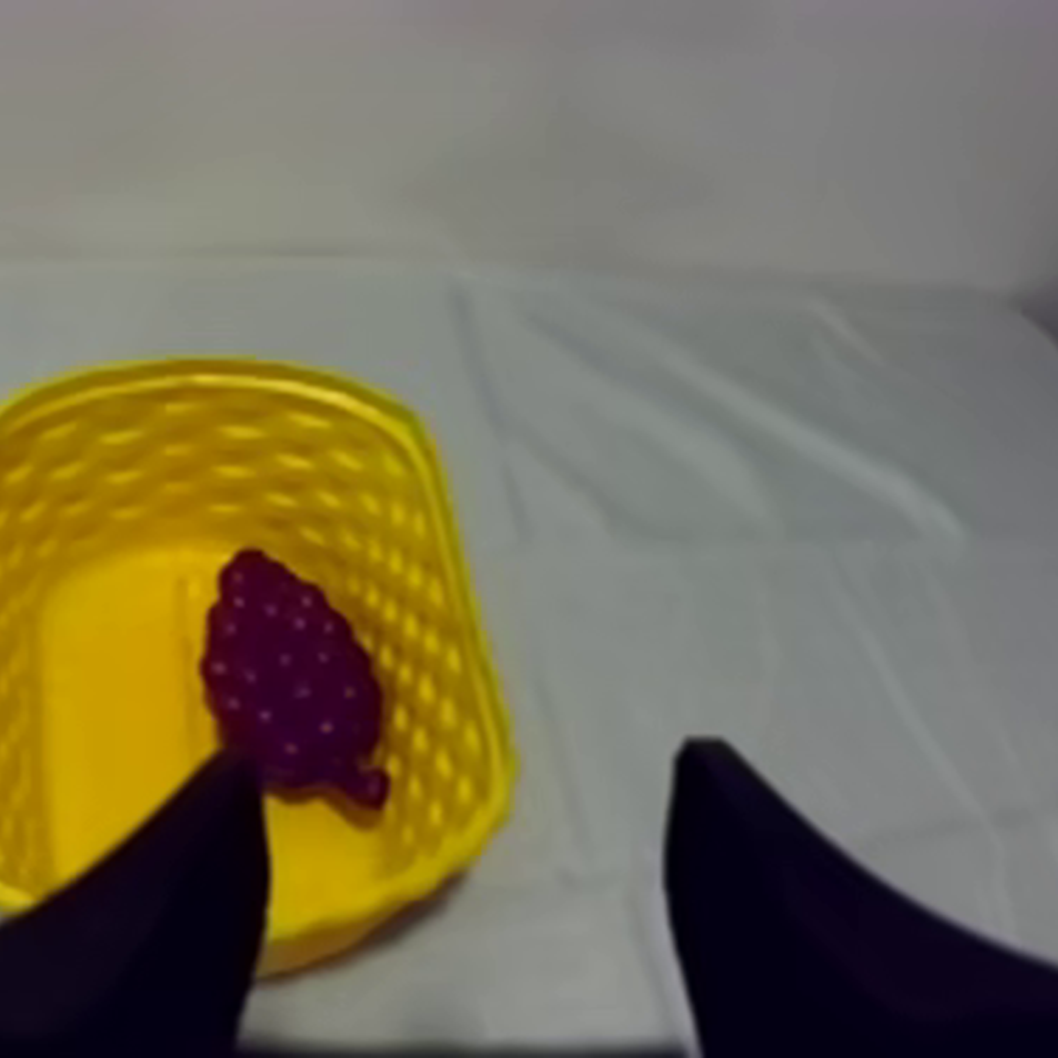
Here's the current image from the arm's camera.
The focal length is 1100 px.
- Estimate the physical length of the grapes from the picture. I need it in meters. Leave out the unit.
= 0.094
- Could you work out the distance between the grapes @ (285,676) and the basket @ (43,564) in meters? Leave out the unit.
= 0.114
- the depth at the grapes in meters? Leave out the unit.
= 0.387
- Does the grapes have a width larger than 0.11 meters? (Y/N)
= N
